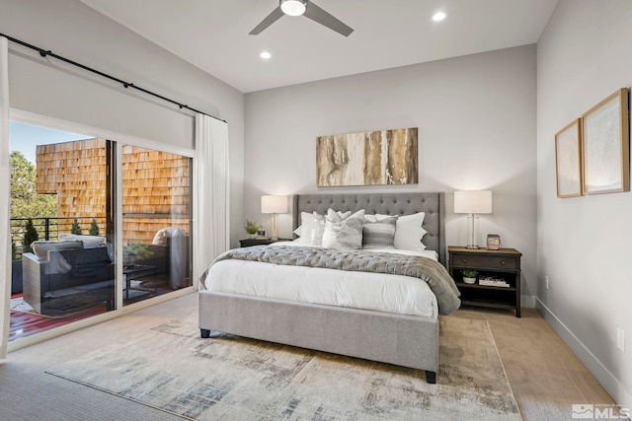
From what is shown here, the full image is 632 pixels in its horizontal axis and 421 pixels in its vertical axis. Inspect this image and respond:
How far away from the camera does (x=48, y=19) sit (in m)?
2.75

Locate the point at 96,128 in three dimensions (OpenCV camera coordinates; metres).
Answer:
(-2.18, -0.81, 3.15)

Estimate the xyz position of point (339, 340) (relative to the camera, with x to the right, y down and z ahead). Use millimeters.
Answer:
(172, 966, 2352)

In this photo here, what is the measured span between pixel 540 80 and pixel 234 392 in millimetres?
4298

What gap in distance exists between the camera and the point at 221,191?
4.70 metres

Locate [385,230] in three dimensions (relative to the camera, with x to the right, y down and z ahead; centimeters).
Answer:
(82, 23, 374)

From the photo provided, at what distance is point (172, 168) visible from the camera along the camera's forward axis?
414 cm

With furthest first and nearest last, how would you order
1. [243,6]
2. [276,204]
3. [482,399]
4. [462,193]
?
[276,204] > [462,193] > [243,6] > [482,399]

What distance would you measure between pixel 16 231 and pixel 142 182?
1310mm

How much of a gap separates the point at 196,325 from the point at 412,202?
2933 mm

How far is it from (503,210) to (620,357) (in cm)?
218

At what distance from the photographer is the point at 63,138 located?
2.93 m

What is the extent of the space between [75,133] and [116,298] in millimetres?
1729

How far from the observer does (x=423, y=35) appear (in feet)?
11.5

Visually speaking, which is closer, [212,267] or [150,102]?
[212,267]

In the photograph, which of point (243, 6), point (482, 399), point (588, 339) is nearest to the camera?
point (482, 399)

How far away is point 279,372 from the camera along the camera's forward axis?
7.39 feet

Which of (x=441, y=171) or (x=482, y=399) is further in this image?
(x=441, y=171)

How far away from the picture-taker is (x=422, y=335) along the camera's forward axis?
6.93 ft

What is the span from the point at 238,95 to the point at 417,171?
3132 mm

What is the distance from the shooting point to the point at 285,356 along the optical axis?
2492 mm

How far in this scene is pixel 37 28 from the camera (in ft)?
8.76
